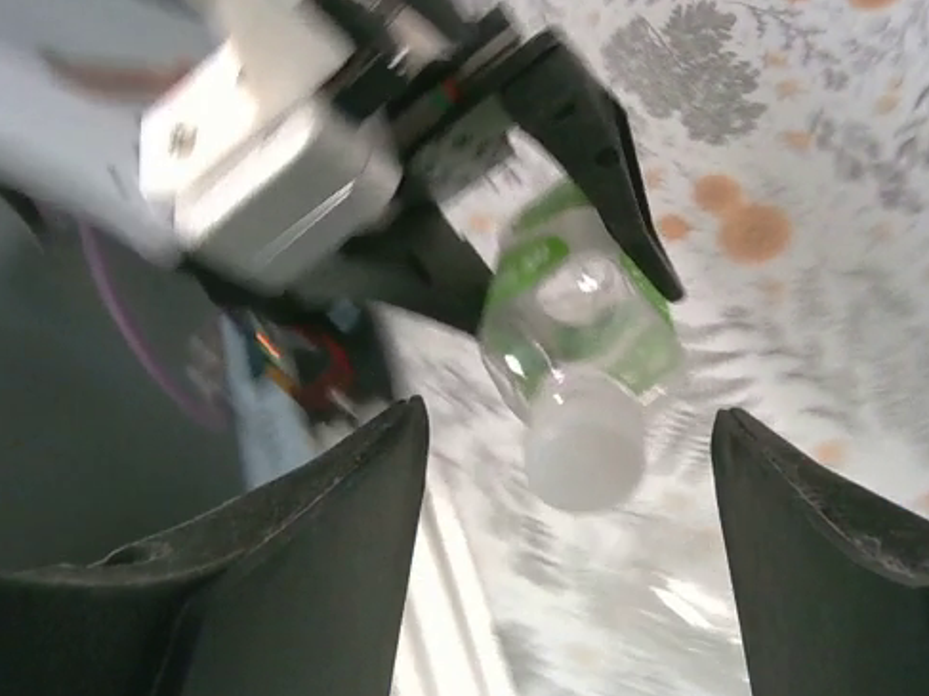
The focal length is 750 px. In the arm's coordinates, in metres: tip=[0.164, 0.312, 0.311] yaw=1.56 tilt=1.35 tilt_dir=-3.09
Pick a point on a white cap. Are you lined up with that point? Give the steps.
White cap: at (584, 450)
Where the gripper would land if it went straight down: (628, 488)
Offset right in the picture ≈ -0.010 m
Offset up in the picture ≈ 0.009 m
Picture right, in the arm's axes = (cos(yaw), sin(yaw)) = (cos(1.56), sin(1.56)) = (0.011, 1.000)
Picture up, in the arm's axes = (-sin(yaw), cos(yaw)) = (-1.000, 0.011)
Move = offset right × picture right + offset up × picture up = -0.010 × (0.011, 1.000) + 0.009 × (-1.000, 0.011) = (-0.009, -0.010) m
Target = tip + move = (0.164, 0.312) + (-0.009, -0.010) = (0.155, 0.302) m
Length of the move = √((-0.009)² + (-0.010)²) = 0.013 m
Lined up (within 0.02 m)? 0.013 < 0.02, so yes
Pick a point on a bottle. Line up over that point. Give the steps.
Bottle: at (580, 346)
Where the gripper would land if it went straight down: (628, 488)
Offset right in the picture ≈ -0.013 m
Offset up in the picture ≈ 0.044 m
Picture right, in the arm's axes = (cos(yaw), sin(yaw)) = (cos(1.56), sin(1.56)) = (0.011, 1.000)
Picture up, in the arm's axes = (-sin(yaw), cos(yaw)) = (-1.000, 0.011)
Move = offset right × picture right + offset up × picture up = -0.013 × (0.011, 1.000) + 0.044 × (-1.000, 0.011) = (-0.044, -0.013) m
Target = tip + move = (0.164, 0.312) + (-0.044, -0.013) = (0.120, 0.299) m
Length of the move = √((-0.044)² + (-0.013)²) = 0.046 m
Lined up to begin with (within 0.02 m)? 0.046 ≥ 0.02, so no
